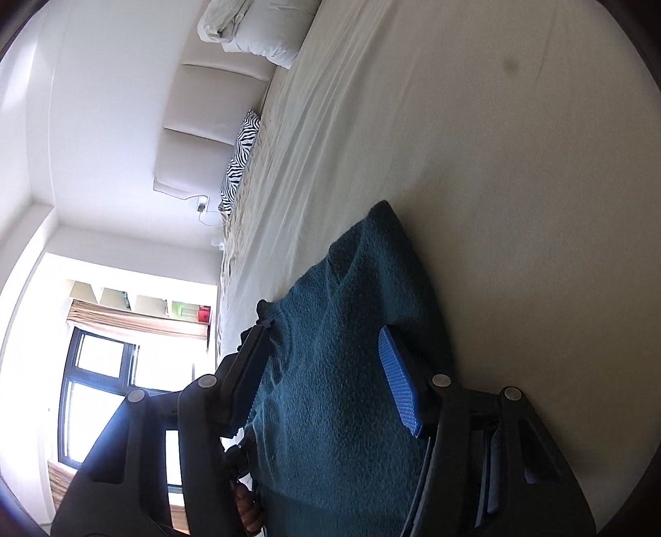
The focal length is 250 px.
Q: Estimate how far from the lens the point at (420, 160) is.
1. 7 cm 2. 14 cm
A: 2
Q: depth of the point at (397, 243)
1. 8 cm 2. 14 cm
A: 2
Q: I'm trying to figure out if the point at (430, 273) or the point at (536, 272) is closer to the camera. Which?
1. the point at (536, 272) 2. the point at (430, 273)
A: 1
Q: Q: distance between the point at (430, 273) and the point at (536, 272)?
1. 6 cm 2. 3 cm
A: 1
